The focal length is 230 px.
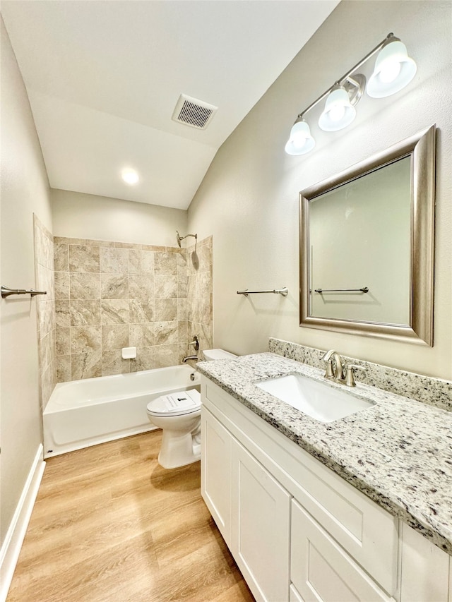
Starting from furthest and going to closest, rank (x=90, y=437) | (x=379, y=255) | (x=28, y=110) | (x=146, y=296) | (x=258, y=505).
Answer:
(x=146, y=296) > (x=90, y=437) > (x=28, y=110) > (x=379, y=255) > (x=258, y=505)

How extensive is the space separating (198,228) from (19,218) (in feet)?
5.52

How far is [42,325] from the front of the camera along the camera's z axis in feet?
6.14

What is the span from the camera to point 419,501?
0.42 metres

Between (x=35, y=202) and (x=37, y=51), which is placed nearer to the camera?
(x=37, y=51)

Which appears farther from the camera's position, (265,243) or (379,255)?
(265,243)

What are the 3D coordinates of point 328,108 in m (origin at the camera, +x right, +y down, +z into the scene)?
(0.45, -0.84, 1.03)

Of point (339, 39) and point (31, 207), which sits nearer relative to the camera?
point (339, 39)

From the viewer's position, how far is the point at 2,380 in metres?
1.10

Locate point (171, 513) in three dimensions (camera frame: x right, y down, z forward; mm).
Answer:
(-317, 1247, 1378)

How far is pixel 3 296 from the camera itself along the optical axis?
3.56ft

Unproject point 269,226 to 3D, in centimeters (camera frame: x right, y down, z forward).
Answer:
(30, -52, 162)

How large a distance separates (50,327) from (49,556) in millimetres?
1649

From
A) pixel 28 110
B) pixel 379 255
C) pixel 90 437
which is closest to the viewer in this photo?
pixel 379 255

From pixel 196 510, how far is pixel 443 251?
5.89 ft

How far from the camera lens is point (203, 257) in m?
2.63

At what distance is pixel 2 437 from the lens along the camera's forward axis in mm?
1090

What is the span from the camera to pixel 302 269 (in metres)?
1.35

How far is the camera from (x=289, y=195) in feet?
4.74

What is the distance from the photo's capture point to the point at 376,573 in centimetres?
48

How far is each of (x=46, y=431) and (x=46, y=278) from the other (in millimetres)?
1277

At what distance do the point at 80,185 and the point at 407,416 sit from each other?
3.12 metres

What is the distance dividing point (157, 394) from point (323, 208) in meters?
2.11
